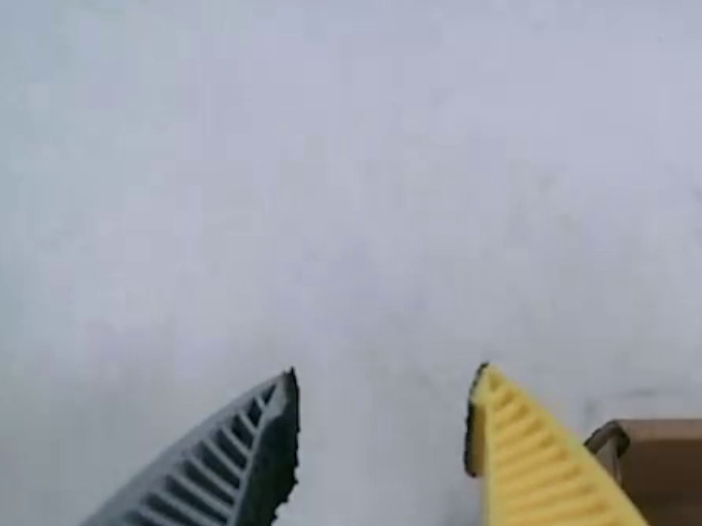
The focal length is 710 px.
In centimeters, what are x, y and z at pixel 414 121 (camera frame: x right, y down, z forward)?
(2.5, -5.5, 28.0)

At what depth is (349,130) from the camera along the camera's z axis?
278 mm

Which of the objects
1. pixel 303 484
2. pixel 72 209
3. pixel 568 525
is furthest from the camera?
pixel 72 209

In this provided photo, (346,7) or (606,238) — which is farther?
(346,7)

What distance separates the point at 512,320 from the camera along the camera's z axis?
0.747 feet

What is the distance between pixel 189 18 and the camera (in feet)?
1.045

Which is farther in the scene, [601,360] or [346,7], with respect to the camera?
[346,7]

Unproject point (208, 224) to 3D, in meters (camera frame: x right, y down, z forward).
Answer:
(-0.050, -0.014, 0.253)

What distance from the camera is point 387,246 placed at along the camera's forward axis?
0.807 ft

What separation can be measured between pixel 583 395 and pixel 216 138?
0.163 metres

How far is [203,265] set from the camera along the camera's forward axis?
0.243 meters

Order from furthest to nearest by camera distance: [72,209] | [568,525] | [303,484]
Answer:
[72,209], [303,484], [568,525]

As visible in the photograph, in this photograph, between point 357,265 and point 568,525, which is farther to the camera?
point 357,265

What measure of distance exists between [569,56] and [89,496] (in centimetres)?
24.3

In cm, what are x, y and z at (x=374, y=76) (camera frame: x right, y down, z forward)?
(1.0, -7.6, 29.5)

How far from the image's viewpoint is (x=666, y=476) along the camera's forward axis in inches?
6.62

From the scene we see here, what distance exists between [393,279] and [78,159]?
130mm

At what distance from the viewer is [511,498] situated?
10.5 centimetres

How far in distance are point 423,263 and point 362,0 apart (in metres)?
0.143

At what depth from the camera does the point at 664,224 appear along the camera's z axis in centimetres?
24.8

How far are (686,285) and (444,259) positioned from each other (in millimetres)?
79

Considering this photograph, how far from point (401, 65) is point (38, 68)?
0.150 m

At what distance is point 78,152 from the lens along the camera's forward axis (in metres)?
0.274
